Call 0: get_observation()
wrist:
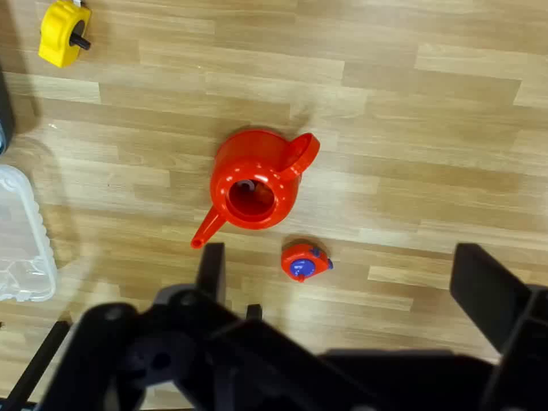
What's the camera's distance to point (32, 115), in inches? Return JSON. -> {"answer_in": 20.7}
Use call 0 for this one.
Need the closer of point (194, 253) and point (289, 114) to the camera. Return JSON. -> {"answer": "point (289, 114)"}
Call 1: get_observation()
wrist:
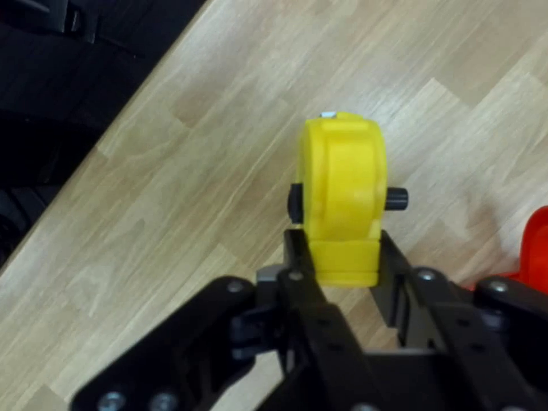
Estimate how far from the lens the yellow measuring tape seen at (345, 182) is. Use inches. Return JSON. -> {"answer_in": 5.8}
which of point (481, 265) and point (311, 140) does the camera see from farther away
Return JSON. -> {"answer": "point (481, 265)"}
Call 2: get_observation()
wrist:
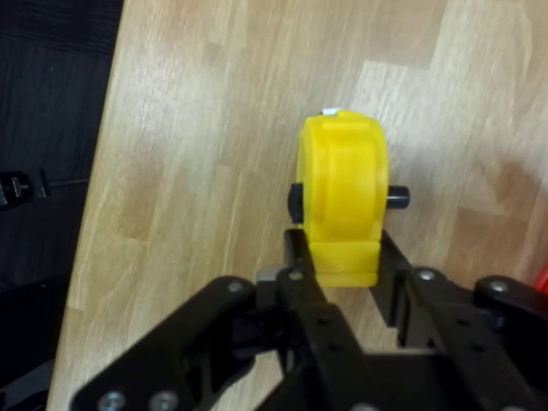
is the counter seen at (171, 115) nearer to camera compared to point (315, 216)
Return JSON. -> {"answer": false}
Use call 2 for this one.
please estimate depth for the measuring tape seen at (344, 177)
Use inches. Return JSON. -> {"answer_in": 5.7}
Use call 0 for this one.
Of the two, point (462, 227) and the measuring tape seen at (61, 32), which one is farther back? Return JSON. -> {"answer": "point (462, 227)"}
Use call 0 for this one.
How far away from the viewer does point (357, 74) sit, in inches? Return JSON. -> {"answer_in": 18.5}
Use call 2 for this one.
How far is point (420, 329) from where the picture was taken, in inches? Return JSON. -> {"answer_in": 4.5}
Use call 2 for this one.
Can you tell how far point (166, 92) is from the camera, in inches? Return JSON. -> {"answer_in": 8.0}
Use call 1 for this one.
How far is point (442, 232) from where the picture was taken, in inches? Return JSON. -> {"answer_in": 9.2}
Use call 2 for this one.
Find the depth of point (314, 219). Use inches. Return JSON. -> {"answer_in": 5.9}
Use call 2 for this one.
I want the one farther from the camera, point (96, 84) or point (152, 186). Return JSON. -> {"answer": "point (96, 84)"}
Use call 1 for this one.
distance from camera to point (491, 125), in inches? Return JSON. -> {"answer_in": 8.9}
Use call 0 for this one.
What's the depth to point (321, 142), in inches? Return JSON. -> {"answer_in": 20.4}
